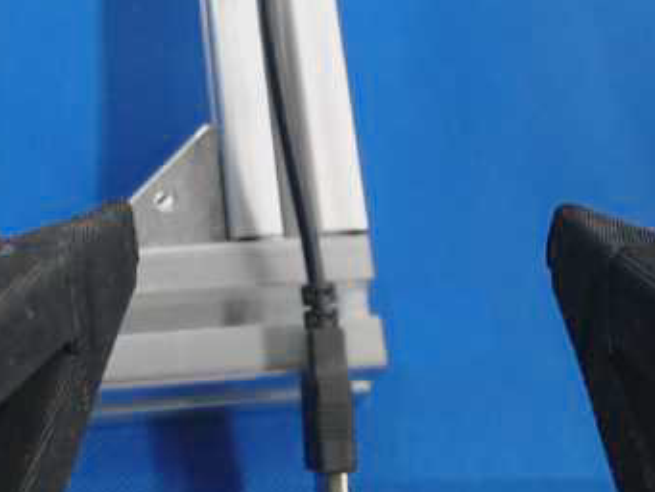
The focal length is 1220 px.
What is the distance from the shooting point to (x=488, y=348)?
28.5 cm

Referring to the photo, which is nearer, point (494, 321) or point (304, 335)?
point (304, 335)

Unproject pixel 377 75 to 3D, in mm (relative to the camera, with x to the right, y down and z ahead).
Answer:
(13, -43, 309)

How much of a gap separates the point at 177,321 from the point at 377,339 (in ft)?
0.136

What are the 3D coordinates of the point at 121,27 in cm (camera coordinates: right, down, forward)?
(-5.1, -5.4, 30.2)

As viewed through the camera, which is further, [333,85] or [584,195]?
[584,195]

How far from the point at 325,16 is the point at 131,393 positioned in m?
0.096

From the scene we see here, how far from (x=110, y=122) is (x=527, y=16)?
0.377 ft

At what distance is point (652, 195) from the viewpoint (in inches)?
12.17

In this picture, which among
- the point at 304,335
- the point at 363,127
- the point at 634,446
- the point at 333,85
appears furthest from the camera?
the point at 363,127

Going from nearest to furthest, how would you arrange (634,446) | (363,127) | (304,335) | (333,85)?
(634,446), (304,335), (333,85), (363,127)

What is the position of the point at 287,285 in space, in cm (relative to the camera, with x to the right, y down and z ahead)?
(-0.8, 0.8, 25.6)

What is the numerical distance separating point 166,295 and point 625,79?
143mm

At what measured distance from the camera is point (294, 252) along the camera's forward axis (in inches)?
10.12

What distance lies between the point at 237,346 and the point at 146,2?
0.104 meters

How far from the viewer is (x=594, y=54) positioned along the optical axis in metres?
0.323

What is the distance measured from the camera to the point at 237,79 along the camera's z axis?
0.271 meters

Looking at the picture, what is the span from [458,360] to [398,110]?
0.066 m

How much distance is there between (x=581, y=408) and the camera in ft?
0.931

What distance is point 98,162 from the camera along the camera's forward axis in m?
0.287

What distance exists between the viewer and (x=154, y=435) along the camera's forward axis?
0.264 meters

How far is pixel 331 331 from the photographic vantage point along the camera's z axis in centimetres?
24.1
